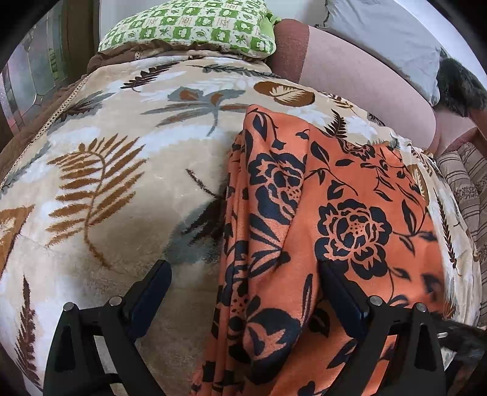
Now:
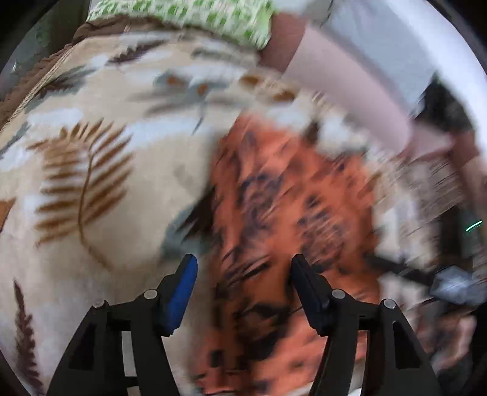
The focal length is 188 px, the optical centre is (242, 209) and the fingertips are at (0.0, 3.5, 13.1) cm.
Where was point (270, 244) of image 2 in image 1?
[286, 236]
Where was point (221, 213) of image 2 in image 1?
[229, 206]
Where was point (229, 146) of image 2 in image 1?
[241, 139]
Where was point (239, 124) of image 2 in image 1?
[247, 113]
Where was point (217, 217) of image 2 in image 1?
[227, 211]
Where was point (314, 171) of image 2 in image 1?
[338, 157]
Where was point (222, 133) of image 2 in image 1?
[237, 132]
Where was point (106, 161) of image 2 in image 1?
[119, 168]
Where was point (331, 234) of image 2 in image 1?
[364, 224]
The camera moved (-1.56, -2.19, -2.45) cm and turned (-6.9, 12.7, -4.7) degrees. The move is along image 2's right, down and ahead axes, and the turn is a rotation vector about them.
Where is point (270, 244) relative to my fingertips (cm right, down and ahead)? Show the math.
Same point in image 1: (286, 236)
Lens distortion: small
Corrected for the turn = (286, 236) rotated by (6.9, -12.7, 4.7) degrees = (242, 214)
Disparity in y = 214 - 244 = -30 px
Pixels from centre = 214 - 209 = 5 px
Depth = (focal length × move down - pixels from centre × move ahead) / disparity = (188 × (-2.19) - 5 × (-2.45)) / (-30) = (-411.72 - (-12.25)) / (-30) = -399.47 / (-30) = 13.3 cm
Right of the camera = (x - centre x) × depth / focal length = (270 - 242) × 13.3 / 188 = 2.0 cm
Down from the camera = (y - centre y) × depth / focal length = (244 - 209) × 13.3 / 188 = 2.5 cm
From the fingertips = (right, down, depth) - fingertips = (2.0, 2.5, 13.3) - (0.0, 3.5, 13.1) = (2.0, -1.0, 0.2) cm
Between the fingers? maybe
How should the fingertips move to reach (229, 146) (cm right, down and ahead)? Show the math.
Same point in image 1: (241, 139)
Lens distortion: small
Corrected for the turn = (241, 139) rotated by (6.9, -12.7, 4.7) degrees = (205, 108)
Disparity in y = 108 - 146 = -38 px
Pixels from centre = 108 - 209 = -101 px
Depth = (focal length × move down - pixels from centre × move ahead) / disparity = (188 × (-2.19) - (-101) × (-2.45)) / (-38) = (-411.72 - 247.45) / (-38) = -659.17 / (-38) = 17.3 cm
Right of the camera ≈ -1.2 cm
Down from the camera ≈ -6.0 cm
From the fingertips = (right, down, depth) - fingertips = (-1.2, -6.0, 17.3) - (0.0, 3.5, 13.1) = (-1.2, -9.5, 4.2) cm
Between the fingers? no
